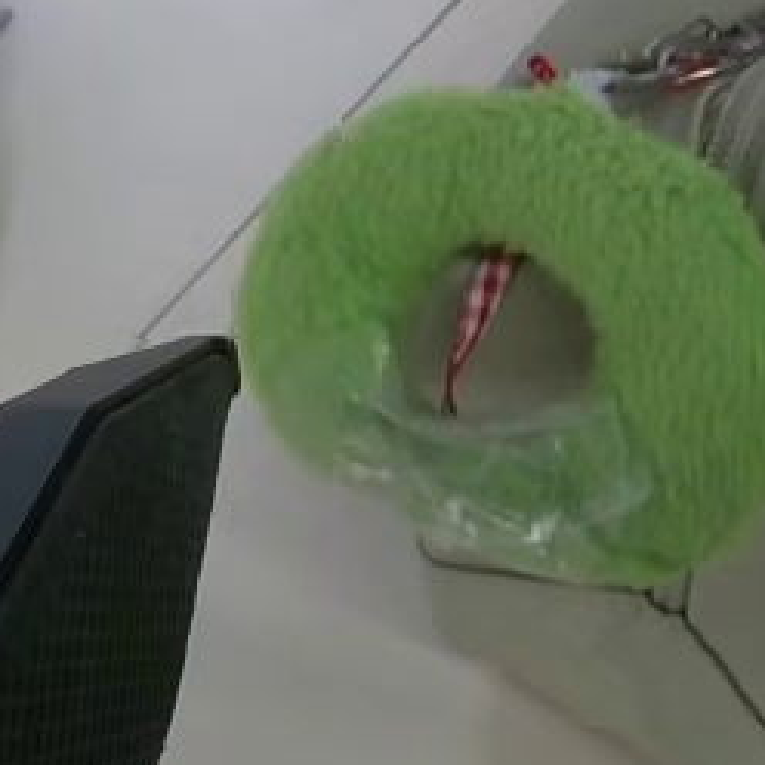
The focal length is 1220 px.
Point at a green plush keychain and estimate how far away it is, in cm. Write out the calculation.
Pixel: (439, 174)
Endpoints: (441, 514), (641, 135)
Apparent size = √((641 - 441)² + (514 - 135)²) = 429 px
Physical size ≈ 5.1 cm
Distance from the camera = focal length × physical size / apparent size = 1220 × 5.1 / 429 = 14.5 cm
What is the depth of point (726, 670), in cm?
18.9
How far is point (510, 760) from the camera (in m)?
0.25
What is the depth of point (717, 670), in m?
0.19
